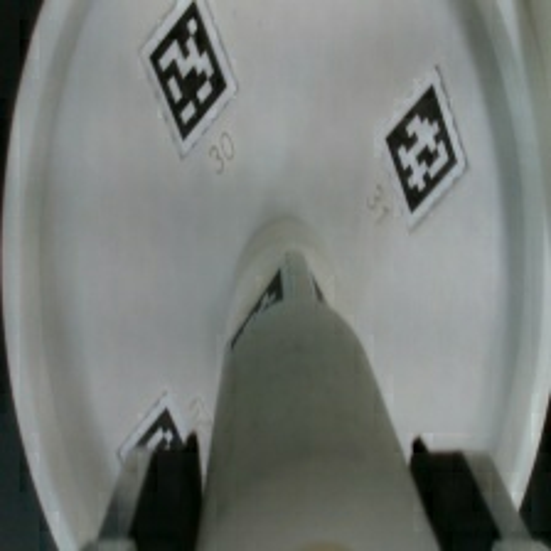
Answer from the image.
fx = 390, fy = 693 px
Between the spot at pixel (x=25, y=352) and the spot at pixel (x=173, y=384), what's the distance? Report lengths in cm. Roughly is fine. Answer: 5
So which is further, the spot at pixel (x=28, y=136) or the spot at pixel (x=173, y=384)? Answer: spot at pixel (x=173, y=384)
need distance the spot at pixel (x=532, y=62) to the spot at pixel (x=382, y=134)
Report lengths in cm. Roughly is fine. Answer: 5
